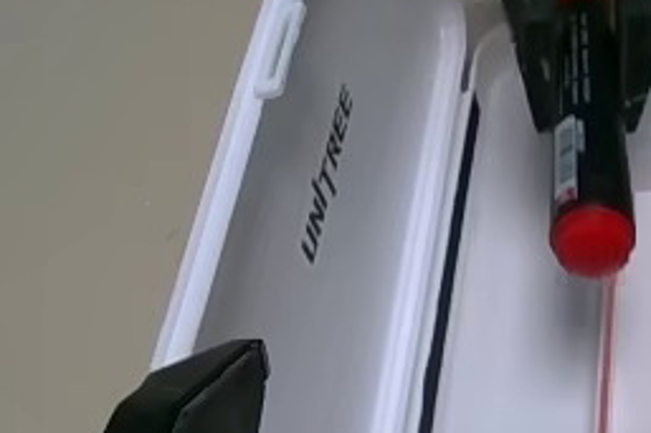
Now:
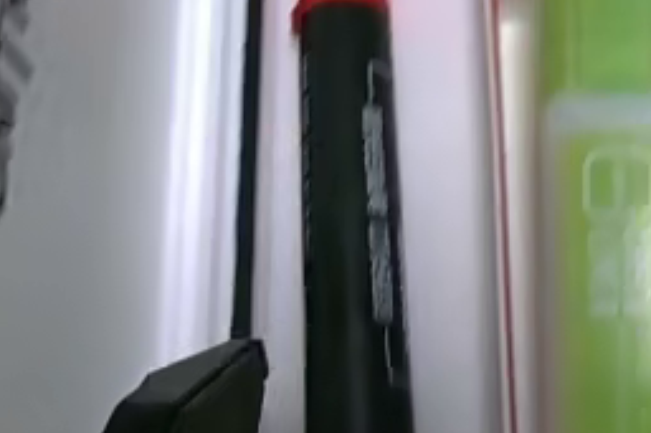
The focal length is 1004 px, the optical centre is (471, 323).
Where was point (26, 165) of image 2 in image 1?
[327, 240]
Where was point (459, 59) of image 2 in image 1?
hidden
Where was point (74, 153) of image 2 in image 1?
[352, 238]
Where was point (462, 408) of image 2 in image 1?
[572, 421]
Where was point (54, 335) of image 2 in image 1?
[331, 333]
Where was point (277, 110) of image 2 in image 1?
[472, 236]
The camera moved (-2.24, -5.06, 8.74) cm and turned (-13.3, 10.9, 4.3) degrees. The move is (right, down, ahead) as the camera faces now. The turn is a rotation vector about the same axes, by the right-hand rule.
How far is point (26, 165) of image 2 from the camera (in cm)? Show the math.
In image 1: (327, 240)
Lens distortion: small
Corrected for the turn = (327, 240) rotated by (13.3, -10.9, -4.3) degrees = (95, 5)
Shift in y = 5 - 165 = -160 px
Pixels from centre = 5 - 323 = -318 px
Depth = (focal length * move down - pixels from centre * move ahead) / shift = (1004 * (-5.06) - (-318) * 8.74) / (-160) = (-5080.24 - (-2779.32)) / (-160) = -2300.92 / (-160) = 14.4 cm
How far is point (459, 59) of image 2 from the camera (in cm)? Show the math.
In image 1: hidden, so can't triangulate
Depth ~ 19.5 cm
